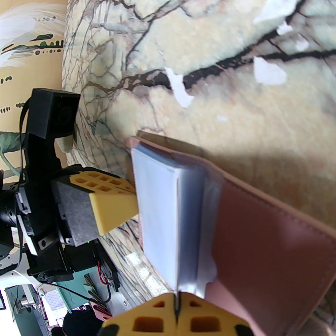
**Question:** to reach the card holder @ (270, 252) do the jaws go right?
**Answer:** Yes.

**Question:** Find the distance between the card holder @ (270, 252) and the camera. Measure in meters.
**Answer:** 0.075 meters.

